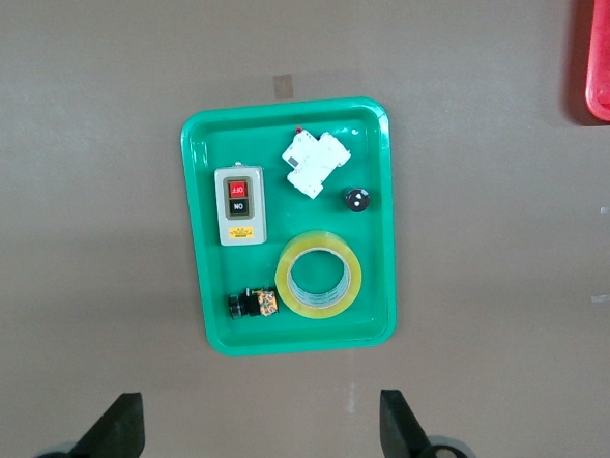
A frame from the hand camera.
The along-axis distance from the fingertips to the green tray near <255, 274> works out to 403 mm.
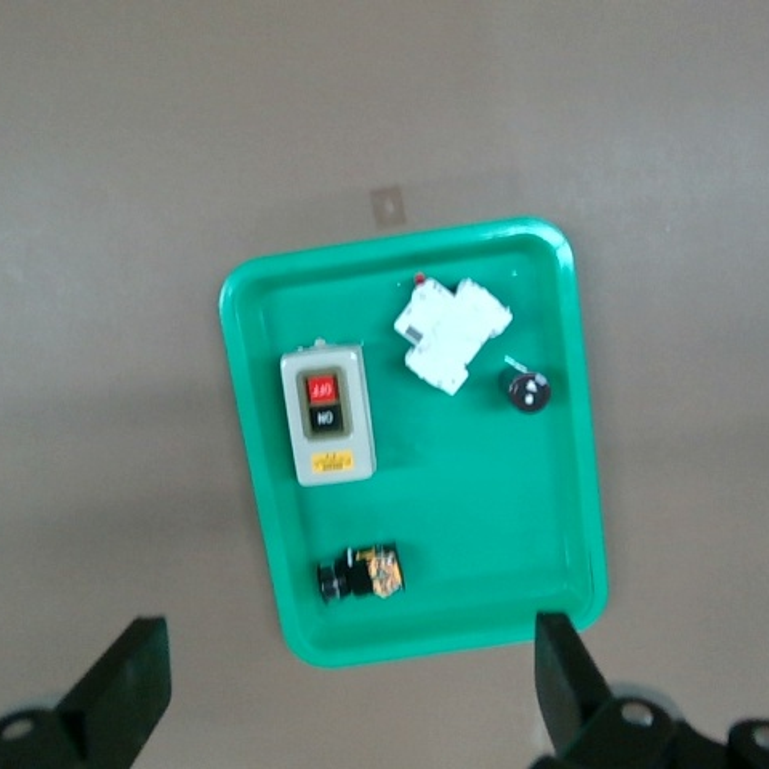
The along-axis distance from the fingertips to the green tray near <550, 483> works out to 338 mm.
